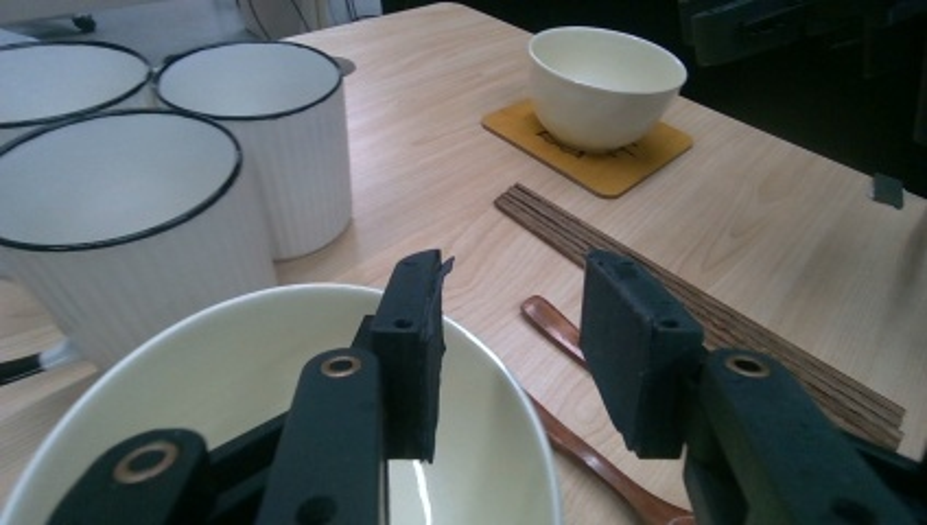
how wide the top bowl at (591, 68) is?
4.2 inches
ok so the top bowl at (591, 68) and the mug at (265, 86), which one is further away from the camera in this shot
the top bowl
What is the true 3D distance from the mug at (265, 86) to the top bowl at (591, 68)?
10.9 inches
